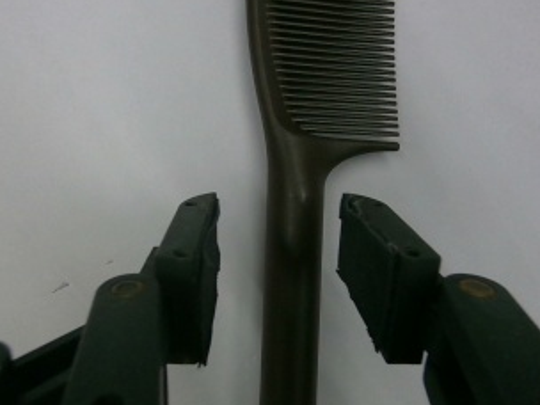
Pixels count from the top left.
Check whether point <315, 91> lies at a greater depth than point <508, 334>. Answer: Yes
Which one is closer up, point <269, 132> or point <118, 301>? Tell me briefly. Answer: That would be point <118, 301>.
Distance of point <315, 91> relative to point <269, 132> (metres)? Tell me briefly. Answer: Somewhere around 0.018 m.
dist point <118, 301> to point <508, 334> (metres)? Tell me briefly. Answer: That's roughly 0.061 m.
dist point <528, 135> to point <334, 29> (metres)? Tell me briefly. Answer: I'd say 0.085 m.
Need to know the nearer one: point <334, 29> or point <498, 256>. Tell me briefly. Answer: Point <334, 29> sits closer.
